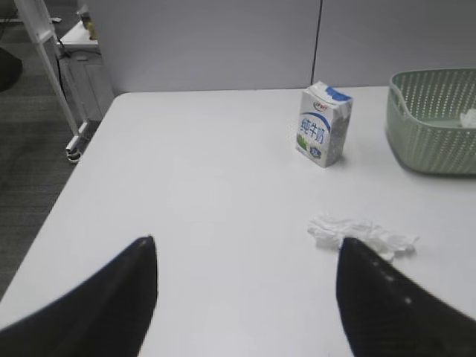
Question: Suppose the image is cut in two down the middle and only the left piece is saved. Is the paper seen at <328, 230> in the saved piece?
Answer: no

Question: If the arm reached for the image centre instead of the basket seen at <428, 139>, which way would it need to shift to reach the basket seen at <428, 139>, right or left?
Answer: right

